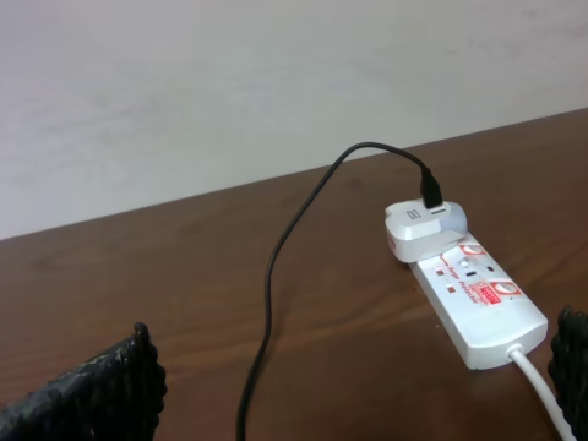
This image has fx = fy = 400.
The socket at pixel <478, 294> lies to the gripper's right.
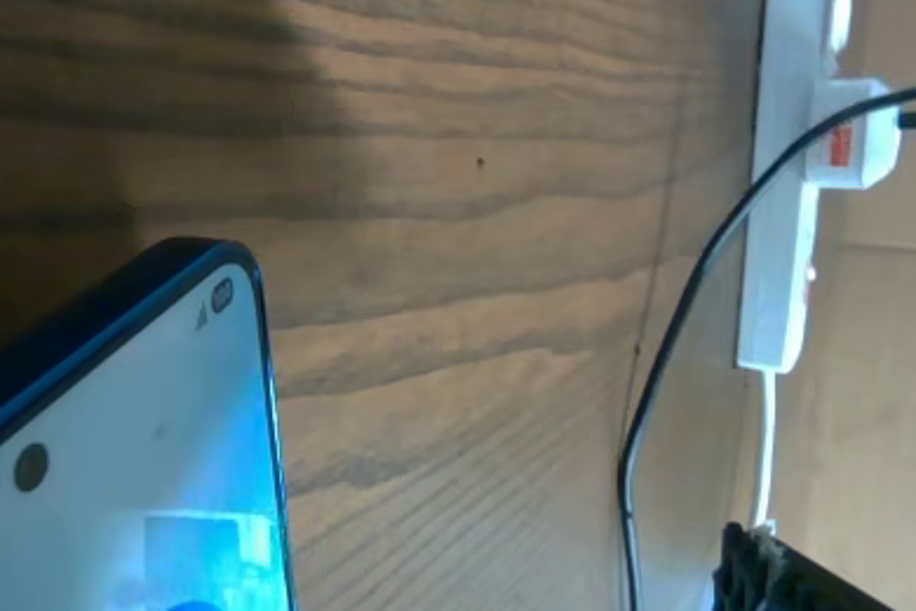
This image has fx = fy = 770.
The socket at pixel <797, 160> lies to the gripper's right.
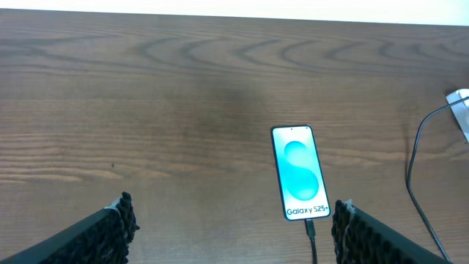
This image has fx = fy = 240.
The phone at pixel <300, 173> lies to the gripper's right.
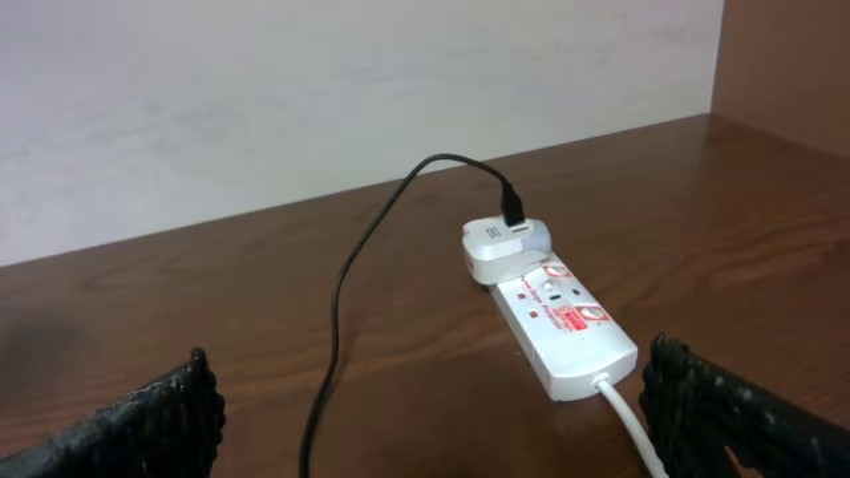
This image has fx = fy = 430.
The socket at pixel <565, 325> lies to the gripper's right.
